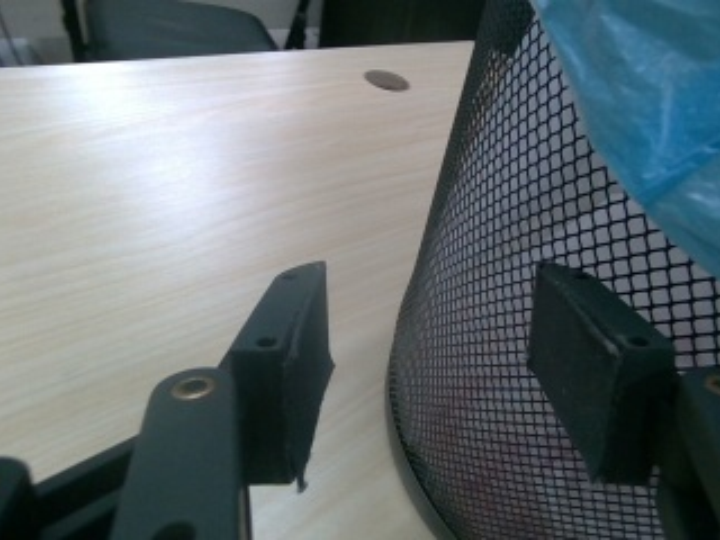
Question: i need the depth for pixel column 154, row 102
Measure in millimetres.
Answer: 394 mm

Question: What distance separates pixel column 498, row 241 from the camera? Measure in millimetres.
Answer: 133 mm

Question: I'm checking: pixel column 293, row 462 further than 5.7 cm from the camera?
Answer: yes

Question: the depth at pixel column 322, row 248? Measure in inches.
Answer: 12.2 in

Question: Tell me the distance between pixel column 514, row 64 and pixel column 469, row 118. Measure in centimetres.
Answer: 3.4 cm

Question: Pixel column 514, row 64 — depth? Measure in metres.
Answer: 0.108 m

